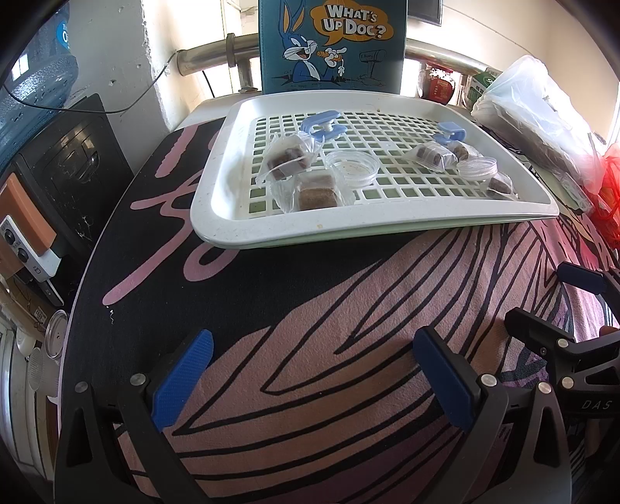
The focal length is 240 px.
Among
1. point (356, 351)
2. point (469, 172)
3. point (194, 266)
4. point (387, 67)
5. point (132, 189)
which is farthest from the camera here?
point (387, 67)

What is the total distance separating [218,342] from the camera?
0.111 m

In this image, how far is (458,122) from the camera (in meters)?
0.251

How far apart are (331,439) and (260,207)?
14.1cm

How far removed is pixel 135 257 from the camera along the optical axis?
14.3cm

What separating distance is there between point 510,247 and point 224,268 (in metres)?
0.220

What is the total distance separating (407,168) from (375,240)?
0.086m

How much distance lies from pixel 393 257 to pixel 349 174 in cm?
7.5

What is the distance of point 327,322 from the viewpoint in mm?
119

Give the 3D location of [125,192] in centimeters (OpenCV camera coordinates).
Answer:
(-20.3, -7.4, 19.3)

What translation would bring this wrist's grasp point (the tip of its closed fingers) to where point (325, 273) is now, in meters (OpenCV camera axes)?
(0.008, -0.027, 0.006)

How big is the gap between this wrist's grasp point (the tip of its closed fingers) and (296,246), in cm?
4.8

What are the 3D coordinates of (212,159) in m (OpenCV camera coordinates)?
(-0.072, -0.073, 0.151)

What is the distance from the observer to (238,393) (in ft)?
0.316

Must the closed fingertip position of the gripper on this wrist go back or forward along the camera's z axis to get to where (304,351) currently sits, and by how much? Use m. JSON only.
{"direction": "back", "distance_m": 0.021}

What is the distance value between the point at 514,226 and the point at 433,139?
139 mm

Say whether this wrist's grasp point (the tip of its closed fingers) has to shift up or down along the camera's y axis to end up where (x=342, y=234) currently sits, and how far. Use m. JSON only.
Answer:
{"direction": "up", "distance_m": 0.047}

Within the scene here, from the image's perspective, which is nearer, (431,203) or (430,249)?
(431,203)

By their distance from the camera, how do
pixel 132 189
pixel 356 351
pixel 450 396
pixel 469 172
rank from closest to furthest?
pixel 450 396
pixel 356 351
pixel 469 172
pixel 132 189

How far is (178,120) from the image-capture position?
1.143 ft

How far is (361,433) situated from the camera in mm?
85

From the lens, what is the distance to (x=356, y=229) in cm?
10.9

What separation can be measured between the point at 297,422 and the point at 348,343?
4.6 centimetres

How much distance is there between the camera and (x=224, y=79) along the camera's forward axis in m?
0.484

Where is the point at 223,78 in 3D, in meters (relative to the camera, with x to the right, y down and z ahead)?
(-0.242, -0.498, 0.479)

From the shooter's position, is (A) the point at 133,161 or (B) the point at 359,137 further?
(A) the point at 133,161

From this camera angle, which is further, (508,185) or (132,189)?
(132,189)
